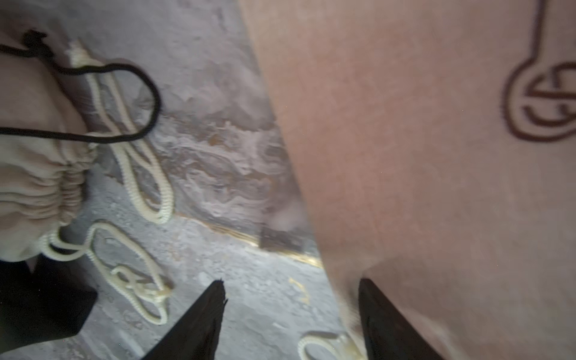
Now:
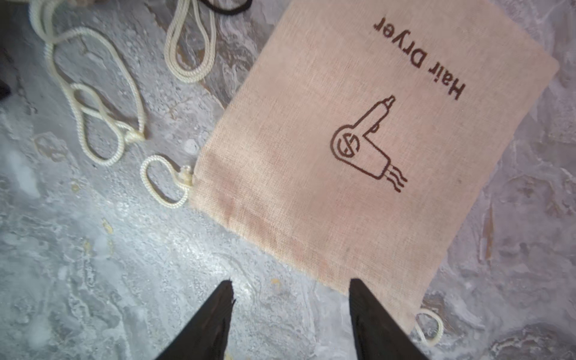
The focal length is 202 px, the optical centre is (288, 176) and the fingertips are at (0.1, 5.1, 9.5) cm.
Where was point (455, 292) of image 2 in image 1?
out of view
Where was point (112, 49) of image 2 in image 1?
[112, 228]
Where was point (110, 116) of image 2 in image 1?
[141, 283]
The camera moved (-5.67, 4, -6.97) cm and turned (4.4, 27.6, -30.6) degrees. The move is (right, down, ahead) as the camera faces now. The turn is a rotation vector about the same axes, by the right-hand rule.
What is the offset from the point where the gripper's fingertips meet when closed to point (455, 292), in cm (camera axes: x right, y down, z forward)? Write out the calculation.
In image 1: out of view, so can't triangulate
Depth: about 18.3 cm
Right of the camera: about 15.2 cm
Down from the camera: about 9.8 cm
From the fingertips = (right, down, depth) - fingertips = (15.2, 9.8, 18.3) - (0.1, 5.1, 9.5) = (15.1, 4.7, 8.8) cm
Between the fingers? no
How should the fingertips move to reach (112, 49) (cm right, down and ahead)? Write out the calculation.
In image 1: (112, 228)
Lens distortion: small
With the camera's turn undone = (112, 228) rotated by (-4.4, -27.6, 30.6) degrees = (-244, 59)
Parallax in x = -244 - 112 = -356 px
Pixels from centre = -244 - 288 = -532 px
Depth = (focal length * move right - pixels from centre * move ahead) / parallax = (202 * (-5.67) - (-532) * (-6.97)) / (-356) = (-1145.34 - 3708.04) / (-356) = -4853.38 / (-356) = 13.6 cm
Right of the camera: about -11.9 cm
Down from the camera: about -7.9 cm
From the fingertips = (right, down, depth) - fingertips = (-11.9, -7.9, 13.6) - (0.1, 5.1, 9.5) = (-12.0, -13.0, 4.1) cm
Between the fingers? no
